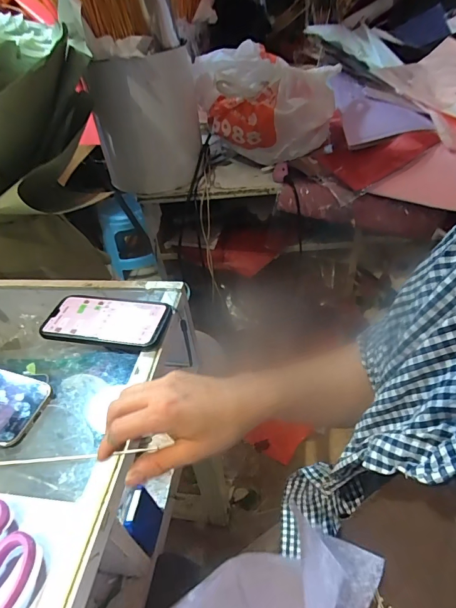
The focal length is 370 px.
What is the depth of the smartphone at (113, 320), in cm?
47.6
